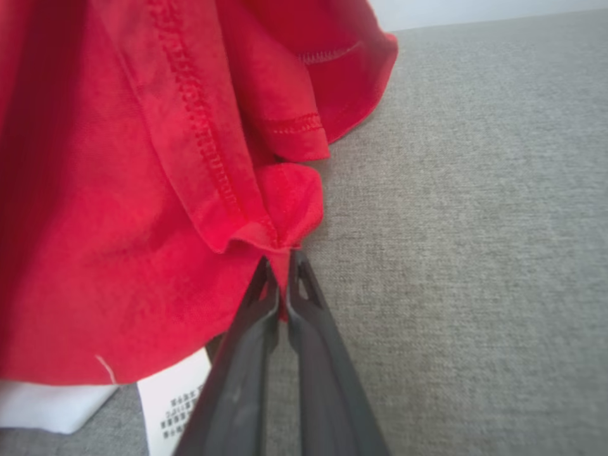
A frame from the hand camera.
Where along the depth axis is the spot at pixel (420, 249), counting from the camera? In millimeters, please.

106 millimeters

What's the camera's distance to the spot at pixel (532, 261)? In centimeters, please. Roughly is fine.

10 centimeters

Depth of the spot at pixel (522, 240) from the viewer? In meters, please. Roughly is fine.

0.11 meters

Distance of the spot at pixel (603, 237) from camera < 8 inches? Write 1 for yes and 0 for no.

1

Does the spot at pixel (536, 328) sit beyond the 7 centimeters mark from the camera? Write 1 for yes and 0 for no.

1

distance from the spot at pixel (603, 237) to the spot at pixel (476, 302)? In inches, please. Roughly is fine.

2 inches

